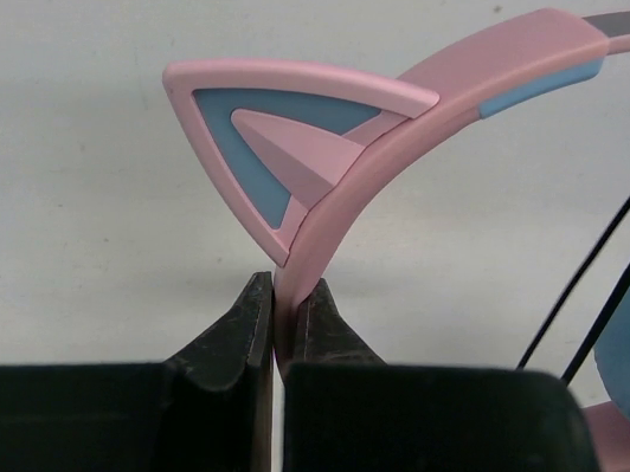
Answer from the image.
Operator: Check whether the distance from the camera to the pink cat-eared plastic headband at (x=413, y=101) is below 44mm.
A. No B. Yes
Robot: A
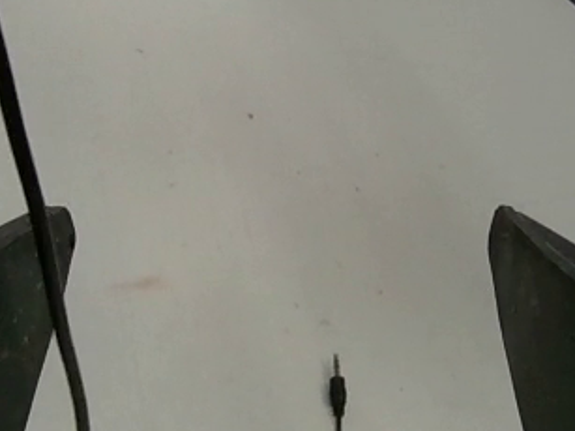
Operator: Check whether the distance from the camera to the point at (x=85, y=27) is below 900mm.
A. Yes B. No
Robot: A
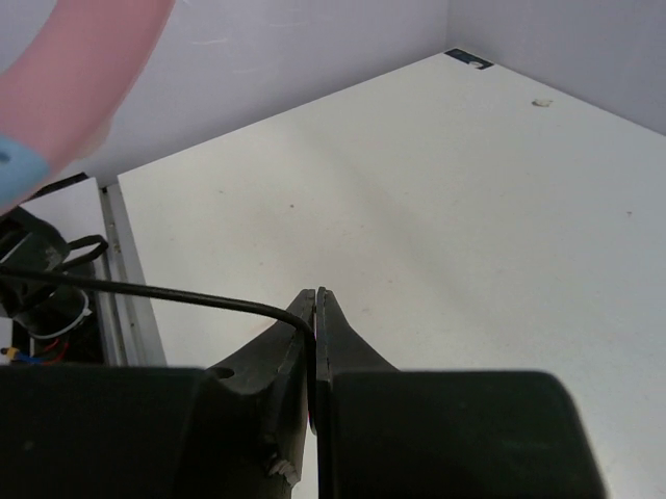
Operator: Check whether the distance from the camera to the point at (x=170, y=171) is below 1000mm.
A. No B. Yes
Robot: B
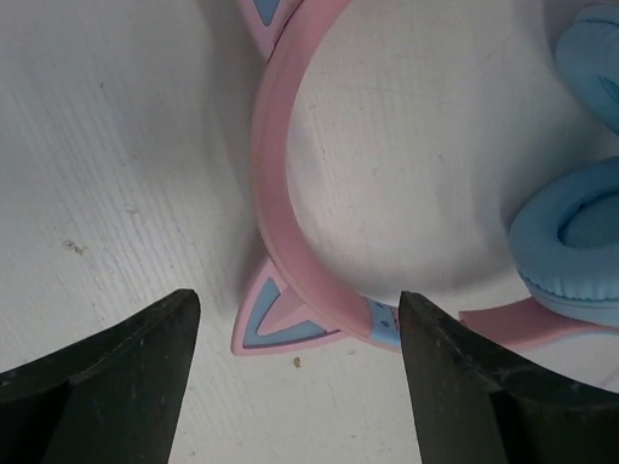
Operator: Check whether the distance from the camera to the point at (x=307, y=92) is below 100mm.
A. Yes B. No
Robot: B
